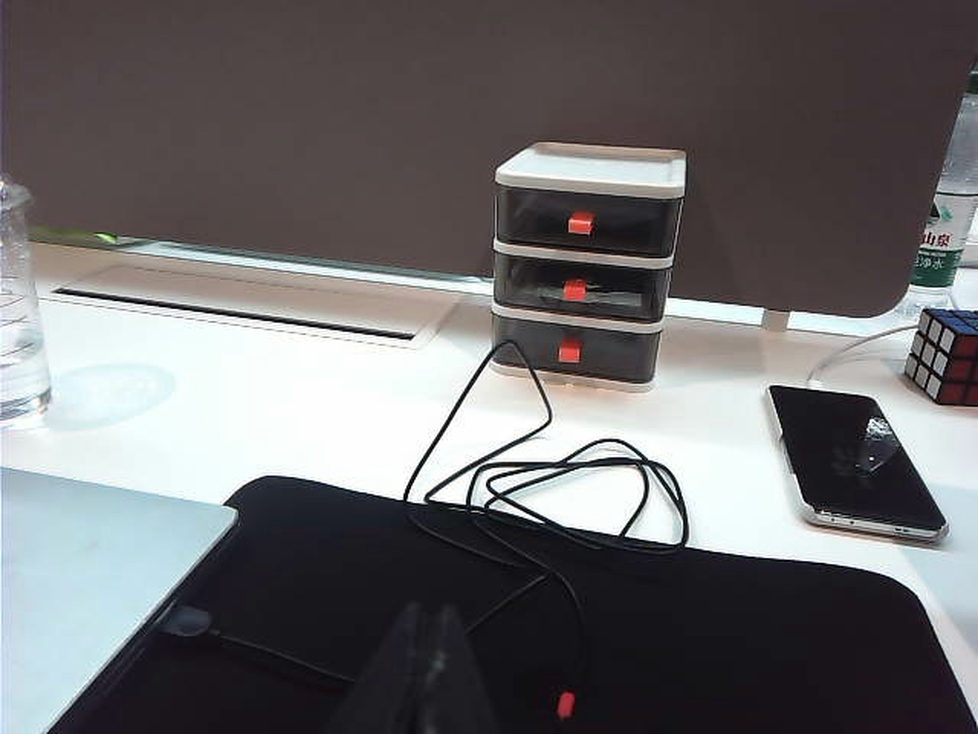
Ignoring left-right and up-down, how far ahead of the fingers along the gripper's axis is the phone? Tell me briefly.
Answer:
11.0 inches more.
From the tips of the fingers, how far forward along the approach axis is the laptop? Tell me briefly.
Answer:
Looks like 5.5 inches.
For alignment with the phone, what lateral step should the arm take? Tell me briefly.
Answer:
Around 8.8 inches to the right.
